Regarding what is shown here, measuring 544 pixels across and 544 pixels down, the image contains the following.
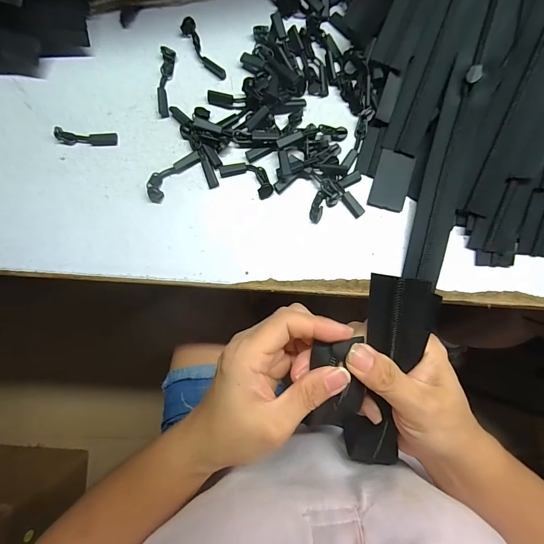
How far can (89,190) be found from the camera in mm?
300

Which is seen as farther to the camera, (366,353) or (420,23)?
(420,23)

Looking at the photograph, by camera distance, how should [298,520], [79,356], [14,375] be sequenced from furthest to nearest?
[79,356], [14,375], [298,520]

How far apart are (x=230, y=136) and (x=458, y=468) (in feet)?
1.008

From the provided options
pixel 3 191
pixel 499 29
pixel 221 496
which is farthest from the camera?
pixel 3 191

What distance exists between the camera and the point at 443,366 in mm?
195

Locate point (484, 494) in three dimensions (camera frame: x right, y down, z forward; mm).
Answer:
(142, 150, 210)

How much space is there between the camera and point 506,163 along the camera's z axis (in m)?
0.255

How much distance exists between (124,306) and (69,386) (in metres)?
0.373

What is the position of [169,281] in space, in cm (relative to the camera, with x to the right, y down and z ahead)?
(-9.0, 0.9, 29.0)

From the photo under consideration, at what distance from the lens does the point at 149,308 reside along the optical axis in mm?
1459

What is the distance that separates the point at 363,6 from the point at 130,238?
27.3cm

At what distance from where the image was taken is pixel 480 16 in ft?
0.830

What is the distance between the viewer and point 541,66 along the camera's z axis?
24.0cm

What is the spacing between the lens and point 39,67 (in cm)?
30.6

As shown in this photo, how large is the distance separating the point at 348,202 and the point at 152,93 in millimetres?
202

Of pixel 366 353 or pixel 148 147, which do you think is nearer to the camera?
pixel 366 353

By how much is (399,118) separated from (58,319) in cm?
134.5

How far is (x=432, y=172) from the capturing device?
0.901 feet

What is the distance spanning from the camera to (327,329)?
184 mm

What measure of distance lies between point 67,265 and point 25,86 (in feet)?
0.557

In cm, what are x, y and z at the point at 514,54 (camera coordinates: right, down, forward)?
(17.7, -15.7, 24.7)

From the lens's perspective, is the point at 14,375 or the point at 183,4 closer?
the point at 183,4
